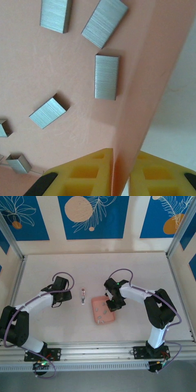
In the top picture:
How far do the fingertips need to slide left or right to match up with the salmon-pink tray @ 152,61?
From here, 1.3 cm right.

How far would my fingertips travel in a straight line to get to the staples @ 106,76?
Estimated at 4.6 cm.

